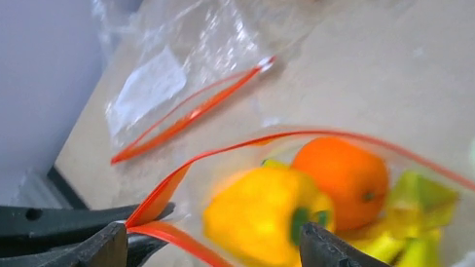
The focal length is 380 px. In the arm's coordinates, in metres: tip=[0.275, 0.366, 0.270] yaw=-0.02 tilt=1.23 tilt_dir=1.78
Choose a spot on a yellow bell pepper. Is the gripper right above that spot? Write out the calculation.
Yellow bell pepper: pixel (253, 219)
Going straight down, the gripper lands at: (367, 265)
Error right in the image ~ -0.023 m
Error up in the image ~ 0.019 m
Image right, in the arm's axes = (cos(yaw), sin(yaw)) = (cos(-0.02), sin(-0.02)) = (1.000, -0.020)
Image up, in the arm's axes = (-sin(yaw), cos(yaw)) = (0.020, 1.000)
Move = error right * image right + error up * image up = -0.023 * (1.000, -0.020) + 0.019 * (0.020, 1.000) = (-0.023, 0.019) m
Goal = tip + move = (0.275, 0.366) + (-0.023, 0.019) = (0.252, 0.385) m
Distance to move = sqrt((-0.023)**2 + 0.019**2) = 0.030 m
Lined up (within 0.02 m)? 0.030 >= 0.02, so no
